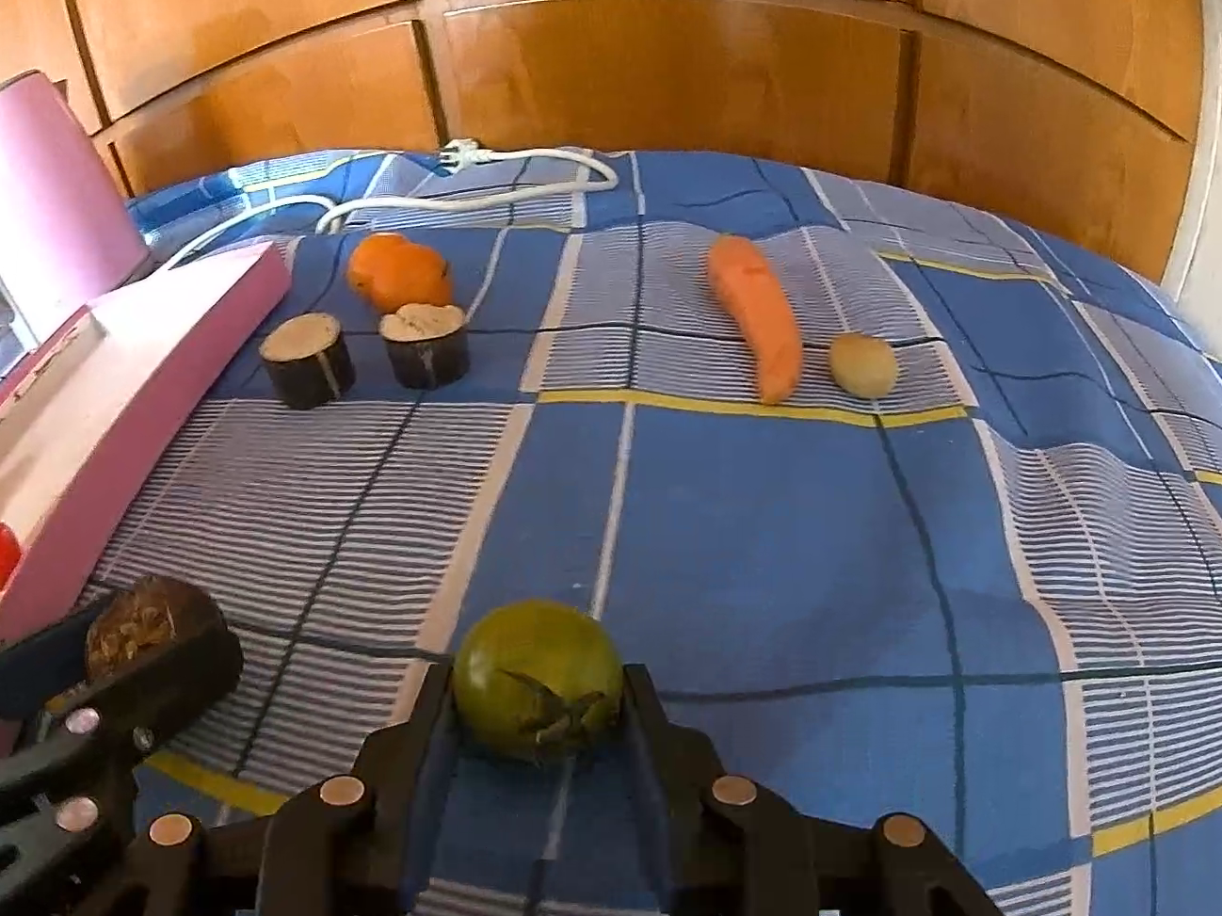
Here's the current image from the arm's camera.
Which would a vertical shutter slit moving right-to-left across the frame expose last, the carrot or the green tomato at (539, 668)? The green tomato.
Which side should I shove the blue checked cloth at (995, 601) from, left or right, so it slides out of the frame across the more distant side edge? Right.
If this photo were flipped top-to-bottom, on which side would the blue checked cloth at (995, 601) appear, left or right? Right.
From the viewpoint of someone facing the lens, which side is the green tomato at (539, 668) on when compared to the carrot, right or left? Right.
